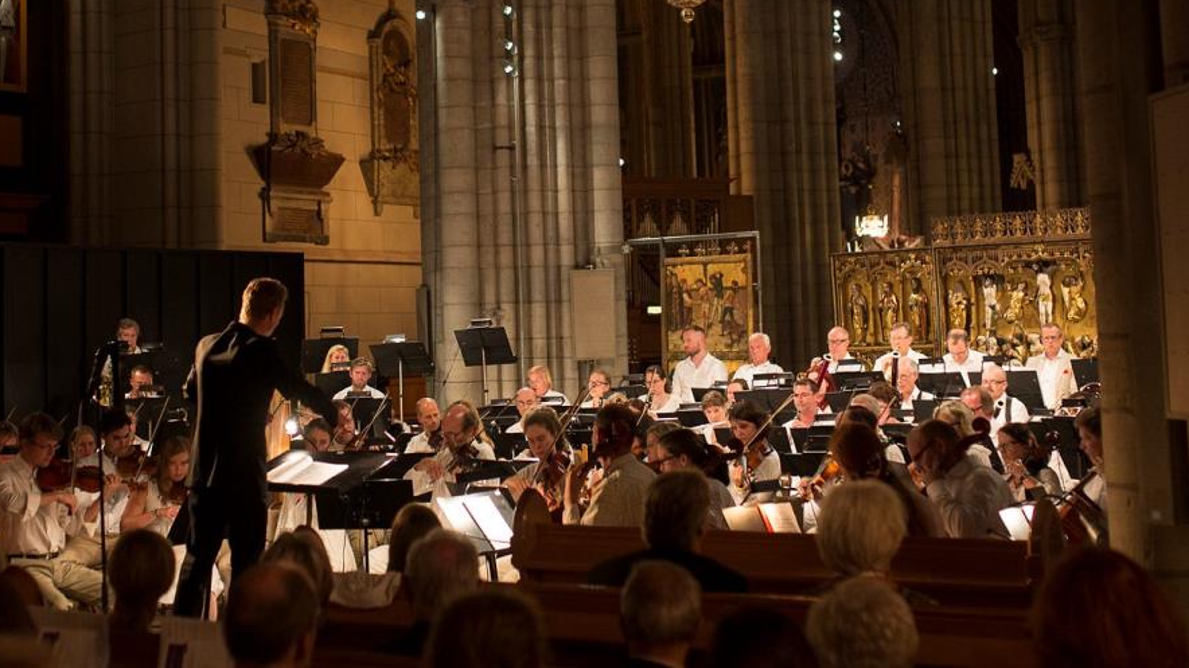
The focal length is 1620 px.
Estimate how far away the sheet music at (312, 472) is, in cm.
667.2
